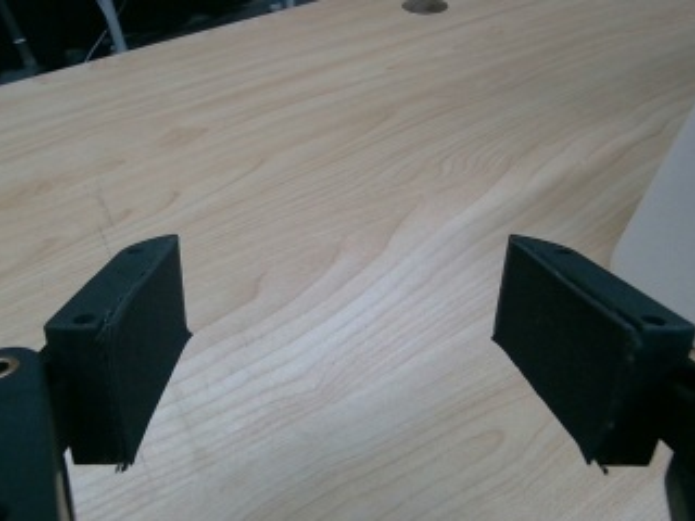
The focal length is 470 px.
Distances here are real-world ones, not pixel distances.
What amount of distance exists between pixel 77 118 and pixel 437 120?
29.2 centimetres

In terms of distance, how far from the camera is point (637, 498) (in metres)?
0.190

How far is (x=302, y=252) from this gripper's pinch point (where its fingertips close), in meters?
0.162

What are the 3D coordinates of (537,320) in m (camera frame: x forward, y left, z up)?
(0.094, -0.036, -0.012)

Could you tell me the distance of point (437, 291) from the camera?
0.255 m

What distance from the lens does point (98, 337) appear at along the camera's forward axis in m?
0.067

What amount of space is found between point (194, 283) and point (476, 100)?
271 mm

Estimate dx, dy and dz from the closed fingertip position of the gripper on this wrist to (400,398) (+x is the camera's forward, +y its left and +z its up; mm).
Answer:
(101, -24, -60)

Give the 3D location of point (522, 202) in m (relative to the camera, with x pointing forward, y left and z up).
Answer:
(0.306, -0.109, 0.036)

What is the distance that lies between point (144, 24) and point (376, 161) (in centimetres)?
208.3

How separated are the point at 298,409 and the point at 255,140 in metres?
0.217

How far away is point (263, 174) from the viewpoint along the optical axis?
0.321 metres

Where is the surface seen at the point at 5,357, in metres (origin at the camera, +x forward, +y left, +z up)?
(0.066, 0.051, -0.014)

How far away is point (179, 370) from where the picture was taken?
0.219m

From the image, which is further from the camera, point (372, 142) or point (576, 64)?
point (576, 64)

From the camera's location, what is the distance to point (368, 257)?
0.271 m

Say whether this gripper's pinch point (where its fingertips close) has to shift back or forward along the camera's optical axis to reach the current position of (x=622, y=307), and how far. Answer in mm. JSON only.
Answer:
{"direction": "back", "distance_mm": 35}

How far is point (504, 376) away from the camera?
8.76 inches

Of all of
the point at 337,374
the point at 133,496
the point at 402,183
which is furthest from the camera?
the point at 402,183

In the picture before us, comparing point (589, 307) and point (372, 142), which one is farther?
point (372, 142)

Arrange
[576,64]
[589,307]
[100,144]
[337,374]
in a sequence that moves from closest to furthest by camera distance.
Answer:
[589,307] < [337,374] < [100,144] < [576,64]

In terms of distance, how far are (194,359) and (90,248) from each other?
0.357 feet

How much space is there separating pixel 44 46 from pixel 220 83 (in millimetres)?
1876

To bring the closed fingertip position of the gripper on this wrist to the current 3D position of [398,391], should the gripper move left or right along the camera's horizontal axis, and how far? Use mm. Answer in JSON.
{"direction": "right", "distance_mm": 23}

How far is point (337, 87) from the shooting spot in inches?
15.85

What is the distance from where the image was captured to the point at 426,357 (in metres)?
0.228

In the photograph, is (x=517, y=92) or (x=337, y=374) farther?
(x=517, y=92)
